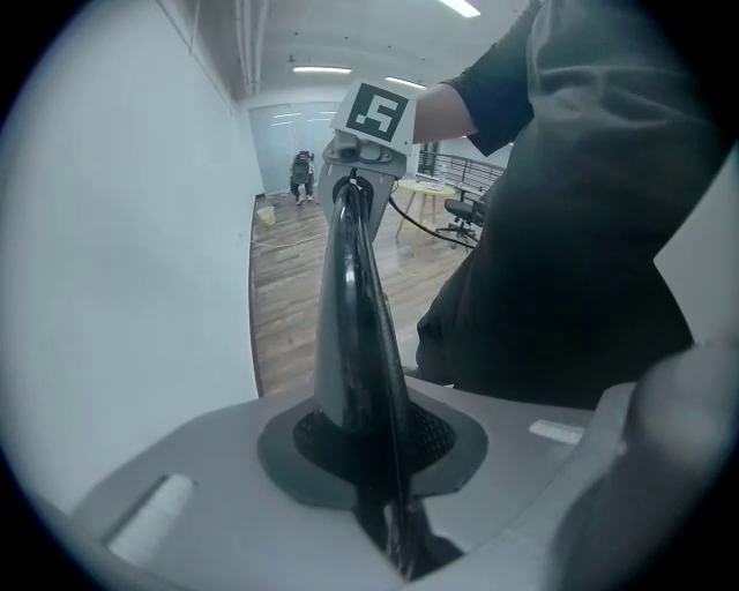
Looking at this photo, is the surface at (305, 195) or the surface at (255, 215) farther from where the picture was taken? Format: JSON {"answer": "surface at (305, 195)"}
Estimate the distance between the camera and the surface at (289, 323). [feet] Format: JSON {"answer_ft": 3.9}
Could you estimate how far the surface at (483, 185) is from the camera, in feet? Format: JSON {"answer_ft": 12.9}
what is distance of the surface at (243, 281) to the camera
[feet] Format: JSON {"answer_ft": 4.1}
What's the range from the camera to the surface at (222, 184), in feet? Format: JSON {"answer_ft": 4.0}
Work out how far the surface at (482, 187) is from the camera's viewpoint. [feet] Format: JSON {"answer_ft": 13.1}
